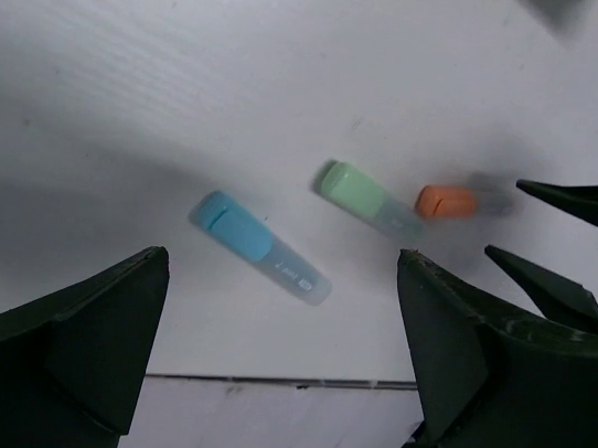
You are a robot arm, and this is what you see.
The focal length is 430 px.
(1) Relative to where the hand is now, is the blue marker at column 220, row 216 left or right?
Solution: left
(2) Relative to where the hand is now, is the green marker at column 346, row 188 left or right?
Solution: right
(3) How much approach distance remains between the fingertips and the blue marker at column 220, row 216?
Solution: 6.3 cm
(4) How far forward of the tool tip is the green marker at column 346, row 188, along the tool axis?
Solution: 9.4 cm
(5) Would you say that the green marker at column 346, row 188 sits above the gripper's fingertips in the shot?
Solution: yes
